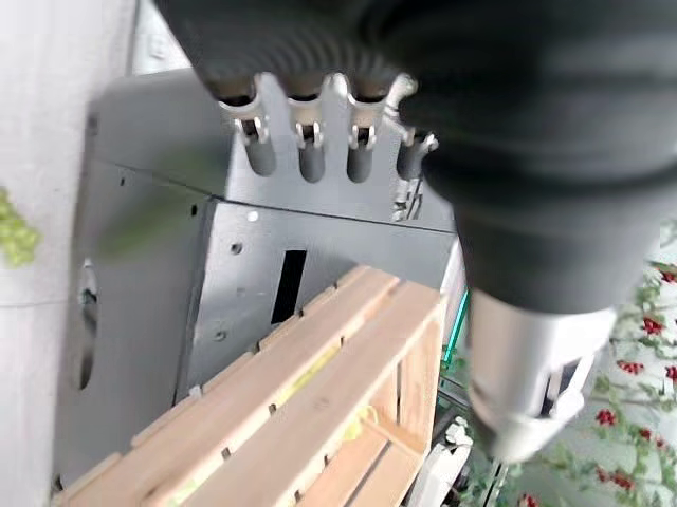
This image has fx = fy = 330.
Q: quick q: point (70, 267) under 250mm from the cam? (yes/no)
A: No
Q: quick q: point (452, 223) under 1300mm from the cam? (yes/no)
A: Yes
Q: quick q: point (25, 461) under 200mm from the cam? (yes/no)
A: No
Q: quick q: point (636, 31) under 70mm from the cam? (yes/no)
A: Yes
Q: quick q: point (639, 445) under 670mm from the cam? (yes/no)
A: No
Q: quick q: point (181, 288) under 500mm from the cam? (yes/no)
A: Yes
